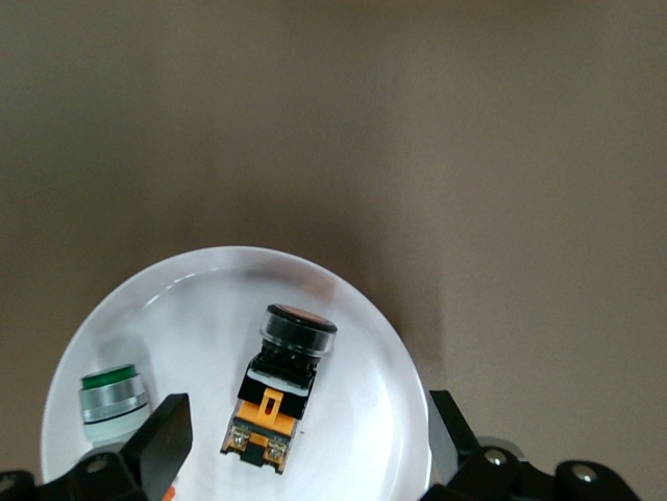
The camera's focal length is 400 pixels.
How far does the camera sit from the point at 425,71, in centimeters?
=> 21.6cm.
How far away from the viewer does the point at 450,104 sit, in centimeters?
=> 21.4cm.
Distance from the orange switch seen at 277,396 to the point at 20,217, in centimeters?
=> 17.4cm.
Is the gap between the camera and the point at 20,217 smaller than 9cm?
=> No.
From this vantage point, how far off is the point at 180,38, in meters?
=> 0.221m.
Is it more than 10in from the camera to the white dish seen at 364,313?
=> No.
